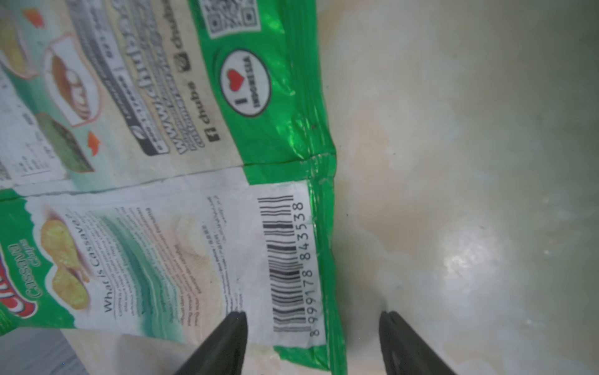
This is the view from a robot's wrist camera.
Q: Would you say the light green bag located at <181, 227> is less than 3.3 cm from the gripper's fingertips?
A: No.
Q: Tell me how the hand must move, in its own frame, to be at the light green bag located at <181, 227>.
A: Left by 6.6 cm, up by 2.4 cm, forward by 2.9 cm.
